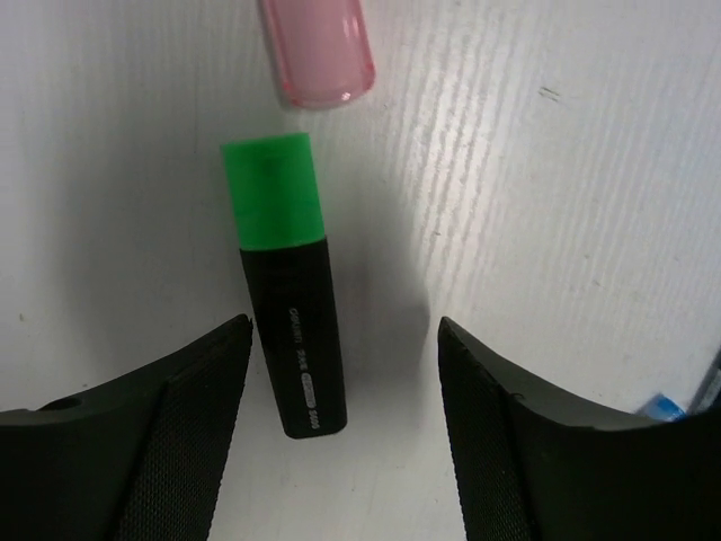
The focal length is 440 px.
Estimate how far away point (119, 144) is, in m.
0.135
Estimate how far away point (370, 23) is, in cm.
12.9
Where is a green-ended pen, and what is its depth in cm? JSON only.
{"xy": [272, 175], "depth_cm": 12.5}
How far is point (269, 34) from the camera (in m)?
0.128
